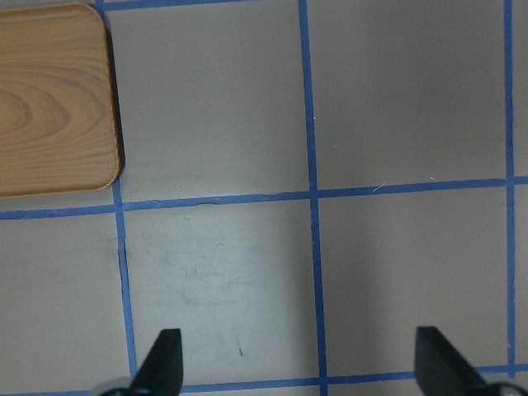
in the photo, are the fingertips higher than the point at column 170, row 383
Yes.
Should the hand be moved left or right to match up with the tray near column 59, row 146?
That's left.
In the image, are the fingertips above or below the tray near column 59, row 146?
In the image, the fingertips are below the tray near column 59, row 146.
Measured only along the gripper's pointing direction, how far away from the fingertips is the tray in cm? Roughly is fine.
32 cm along the approach axis.
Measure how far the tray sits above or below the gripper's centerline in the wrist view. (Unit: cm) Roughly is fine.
Moving 9 cm up aligns it.
